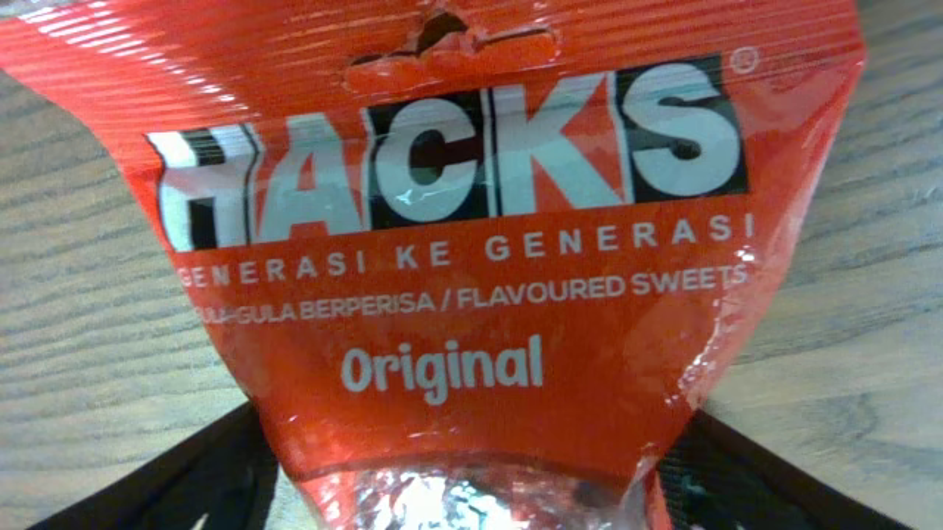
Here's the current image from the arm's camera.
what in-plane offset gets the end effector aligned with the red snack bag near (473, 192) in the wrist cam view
0.1 centimeters right / 5.1 centimeters up
